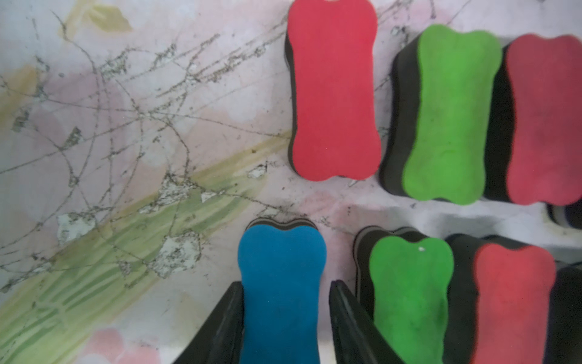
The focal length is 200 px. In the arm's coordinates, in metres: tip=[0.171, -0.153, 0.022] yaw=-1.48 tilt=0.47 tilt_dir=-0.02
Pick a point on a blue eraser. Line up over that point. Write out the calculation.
Blue eraser: pixel (280, 284)
Going straight down, the gripper lands at: (287, 292)
Offset right in the image ≈ -0.003 m
Offset up in the image ≈ 0.007 m
Image right, in the arm's axes = (cos(yaw), sin(yaw)) = (cos(-1.48), sin(-1.48)) = (0.091, -0.996)
Image up, in the arm's axes = (-sin(yaw), cos(yaw)) = (0.996, 0.091)
Move = offset right × image right + offset up × image up = -0.003 × (0.091, -0.996) + 0.007 × (0.996, 0.091) = (0.007, 0.004) m
Target = tip + move = (0.171, -0.153) + (0.007, 0.004) = (0.178, -0.149) m
Distance to move = √(0.007² + 0.004²) = 0.008 m
Lined up to begin with (within 0.02 m)? 0.008 < 0.02, so yes
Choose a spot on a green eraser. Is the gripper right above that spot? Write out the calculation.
Green eraser: pixel (409, 284)
Going straight down, the gripper lands at: (287, 292)
Offset right in the image ≈ 0.054 m
Offset up in the image ≈ 0.006 m
Image right, in the arm's axes = (cos(yaw), sin(yaw)) = (cos(-1.48), sin(-1.48)) = (0.091, -0.996)
Image up, in the arm's axes = (-sin(yaw), cos(yaw)) = (0.996, 0.091)
Move = offset right × image right + offset up × image up = 0.054 × (0.091, -0.996) + 0.006 × (0.996, 0.091) = (0.011, -0.053) m
Target = tip + move = (0.171, -0.153) + (0.011, -0.053) = (0.182, -0.206) m
Distance to move = √(0.011² + (-0.053)²) = 0.054 m
Lined up (within 0.02 m)? 0.054 ≥ 0.02, so no
